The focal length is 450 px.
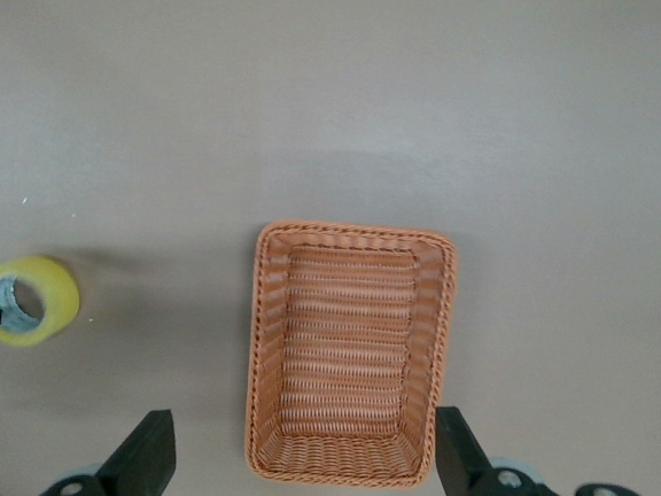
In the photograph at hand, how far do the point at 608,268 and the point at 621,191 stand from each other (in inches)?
4.06

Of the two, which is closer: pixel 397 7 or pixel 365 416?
pixel 397 7

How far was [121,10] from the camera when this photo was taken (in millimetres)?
558

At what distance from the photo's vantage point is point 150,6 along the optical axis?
1.827 feet

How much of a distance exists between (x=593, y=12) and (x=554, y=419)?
54.3 centimetres

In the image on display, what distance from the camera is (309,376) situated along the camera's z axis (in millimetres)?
612

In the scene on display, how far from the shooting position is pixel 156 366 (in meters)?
0.612

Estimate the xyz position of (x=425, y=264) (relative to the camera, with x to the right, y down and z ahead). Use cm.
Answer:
(12.4, 2.2, 58.1)

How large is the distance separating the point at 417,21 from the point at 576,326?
0.456 meters

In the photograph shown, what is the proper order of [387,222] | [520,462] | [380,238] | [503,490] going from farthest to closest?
[520,462]
[387,222]
[380,238]
[503,490]

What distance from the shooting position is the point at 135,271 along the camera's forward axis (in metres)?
0.600

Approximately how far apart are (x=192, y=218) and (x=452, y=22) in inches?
16.41

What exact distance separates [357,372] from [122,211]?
384 millimetres

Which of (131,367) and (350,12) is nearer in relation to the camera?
(350,12)

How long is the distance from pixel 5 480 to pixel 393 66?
2.572ft

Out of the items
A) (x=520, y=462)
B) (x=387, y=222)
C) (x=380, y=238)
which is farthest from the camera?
(x=520, y=462)

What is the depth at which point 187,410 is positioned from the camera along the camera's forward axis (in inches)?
24.29

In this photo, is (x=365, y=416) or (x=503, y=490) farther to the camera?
(x=365, y=416)

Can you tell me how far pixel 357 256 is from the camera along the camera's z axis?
593 millimetres

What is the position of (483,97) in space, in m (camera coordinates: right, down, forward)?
(0.196, -0.193, 0.567)

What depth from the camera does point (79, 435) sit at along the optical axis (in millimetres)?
621

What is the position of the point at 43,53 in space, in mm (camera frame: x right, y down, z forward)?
(-365, -247, 565)

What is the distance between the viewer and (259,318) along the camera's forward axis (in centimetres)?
55.0
